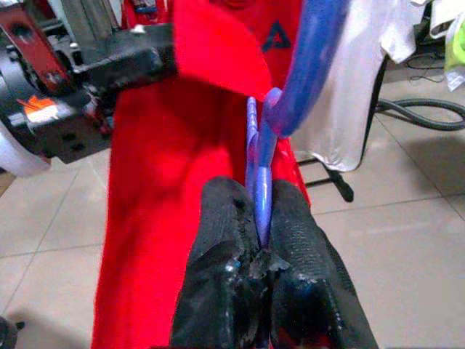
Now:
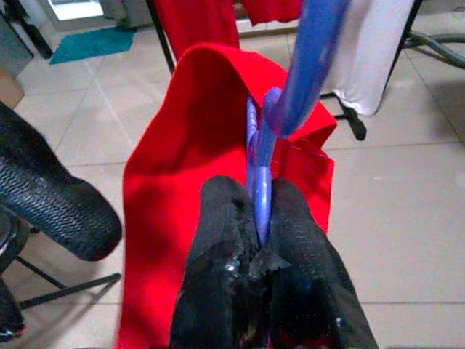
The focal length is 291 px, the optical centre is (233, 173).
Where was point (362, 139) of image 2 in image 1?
[351, 201]
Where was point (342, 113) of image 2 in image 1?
[328, 176]
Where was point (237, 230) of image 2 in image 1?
on the gripper
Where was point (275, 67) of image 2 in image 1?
hidden
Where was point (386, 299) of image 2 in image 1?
out of view
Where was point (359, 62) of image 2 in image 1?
[336, 131]
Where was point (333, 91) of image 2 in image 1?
[316, 156]
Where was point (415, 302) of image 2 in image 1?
out of view
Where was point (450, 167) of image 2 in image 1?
[437, 222]
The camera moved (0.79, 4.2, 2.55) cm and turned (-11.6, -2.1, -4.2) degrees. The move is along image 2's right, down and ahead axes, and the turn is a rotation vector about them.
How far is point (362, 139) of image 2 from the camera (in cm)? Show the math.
In image 1: (351, 201)
Lens distortion: small
Without the rotation = (351, 201) rotated by (11.6, 2.1, 4.2) degrees = (363, 151)
Disparity in y = 151 - 139 = 12 px
Pixels from centre = 151 - 173 = -22 px
Depth = (focal length * move down - pixels from centre * move ahead) / disparity = (291 * 4.2 - (-22) * 2.55) / 12 = (1222.2 - (-56.1)) / 12 = 1278.3 / 12 = 106.5 cm
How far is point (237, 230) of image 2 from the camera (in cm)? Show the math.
In image 1: it moves with the camera, so can't triangulate
Depth by eye: about 6.5 cm
